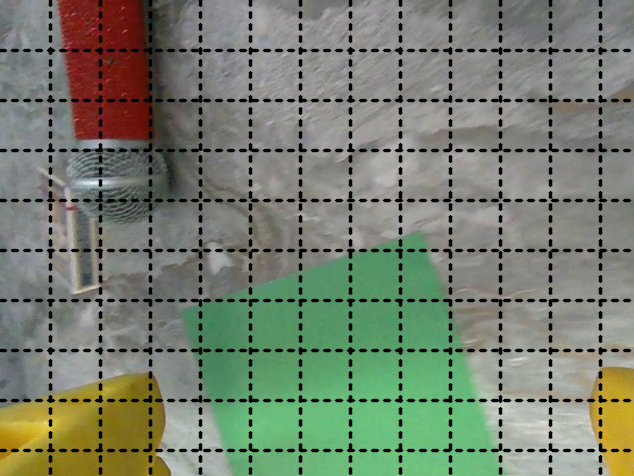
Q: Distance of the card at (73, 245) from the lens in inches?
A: about 13.6 inches
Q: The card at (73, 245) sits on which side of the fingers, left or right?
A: left
